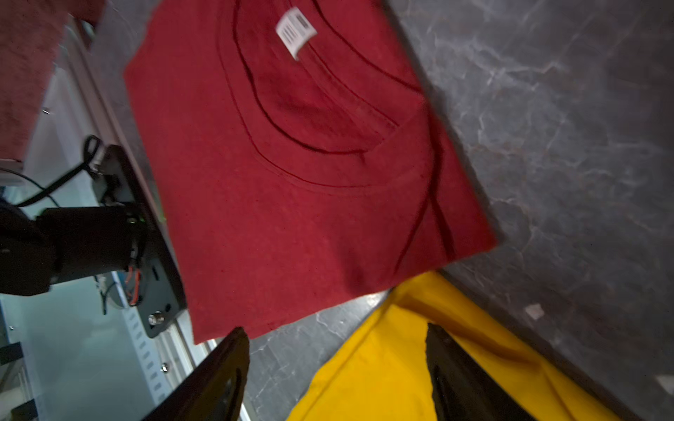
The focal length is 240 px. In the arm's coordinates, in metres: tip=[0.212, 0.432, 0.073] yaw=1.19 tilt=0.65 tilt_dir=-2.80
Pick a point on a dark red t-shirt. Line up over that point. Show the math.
Dark red t-shirt: at (319, 200)
Spot straight below the gripper: (377, 293)
Error right in the image ≈ -0.034 m
Error up in the image ≈ 0.054 m
Image right, in the arm's axes = (cos(yaw), sin(yaw)) = (cos(1.19), sin(1.19)) = (0.372, 0.928)
Image up, in the arm's axes = (-sin(yaw), cos(yaw)) = (-0.928, 0.372)
Move = error right * image right + error up * image up = -0.034 * (0.372, 0.928) + 0.054 * (-0.928, 0.372) = (-0.063, -0.011) m
Goal = tip + move = (0.212, 0.432) + (-0.063, -0.011) = (0.149, 0.421) m
Length of the move = sqrt((-0.063)^2 + (-0.011)^2) = 0.064 m
Lined up before moving (within 0.02 m)? 0.064 >= 0.02, so no
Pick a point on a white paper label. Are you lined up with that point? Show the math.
White paper label: at (296, 29)
Spot straight below the gripper: (377, 293)
Error right in the image ≈ -0.050 m
Error up in the image ≈ 0.158 m
Image right, in the arm's axes = (cos(yaw), sin(yaw)) = (cos(1.19), sin(1.19)) = (0.372, 0.928)
Image up, in the arm's axes = (-sin(yaw), cos(yaw)) = (-0.928, 0.372)
Move = error right * image right + error up * image up = -0.050 * (0.372, 0.928) + 0.158 * (-0.928, 0.372) = (-0.165, 0.012) m
Goal = tip + move = (0.212, 0.432) + (-0.165, 0.012) = (0.047, 0.444) m
Length of the move = sqrt((-0.165)^2 + 0.012^2) = 0.165 m
Lined up (within 0.02 m)? 0.165 >= 0.02, so no
